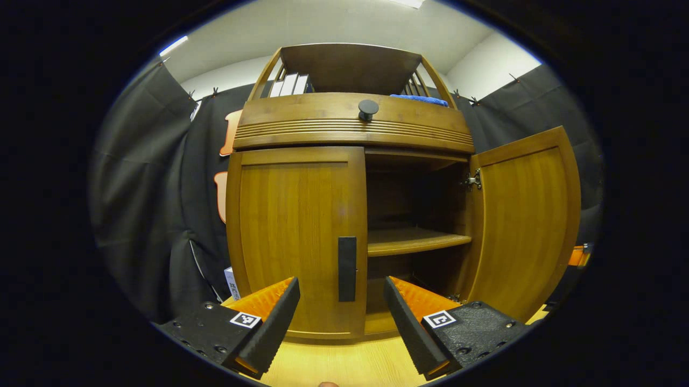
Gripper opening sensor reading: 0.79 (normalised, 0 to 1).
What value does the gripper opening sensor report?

0.79 (normalised)

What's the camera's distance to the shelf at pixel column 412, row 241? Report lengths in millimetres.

around 367 millimetres

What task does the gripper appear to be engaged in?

Opening or closing cabinet doors

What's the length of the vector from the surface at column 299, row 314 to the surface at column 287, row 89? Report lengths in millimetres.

around 646 millimetres

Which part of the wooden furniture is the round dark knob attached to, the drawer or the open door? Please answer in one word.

Drawer

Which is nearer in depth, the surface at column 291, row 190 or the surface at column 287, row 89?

the surface at column 291, row 190

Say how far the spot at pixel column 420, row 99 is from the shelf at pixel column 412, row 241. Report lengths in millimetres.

around 404 millimetres

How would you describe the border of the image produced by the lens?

The scene appears within a rounded fisheye view surrounded by black.

